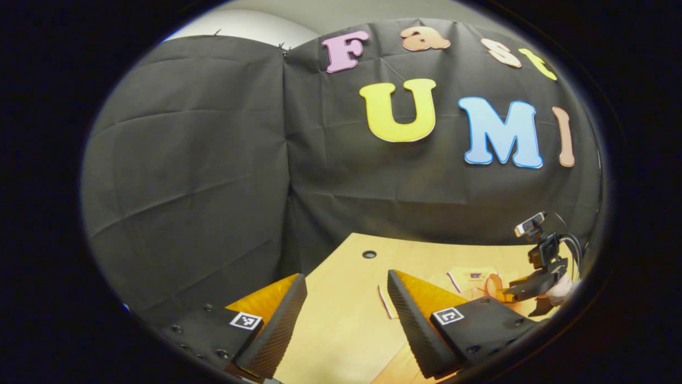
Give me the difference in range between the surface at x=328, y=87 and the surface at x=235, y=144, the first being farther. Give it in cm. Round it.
12 centimeters
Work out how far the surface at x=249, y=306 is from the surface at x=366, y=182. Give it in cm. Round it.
81 centimeters
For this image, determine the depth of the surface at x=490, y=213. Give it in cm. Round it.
56 centimeters
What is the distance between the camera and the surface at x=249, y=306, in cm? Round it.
8 centimeters
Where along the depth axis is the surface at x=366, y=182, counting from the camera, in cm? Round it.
85 centimeters
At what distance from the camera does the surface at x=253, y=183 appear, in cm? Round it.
88 centimeters
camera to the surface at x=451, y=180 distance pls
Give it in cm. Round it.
64 centimeters
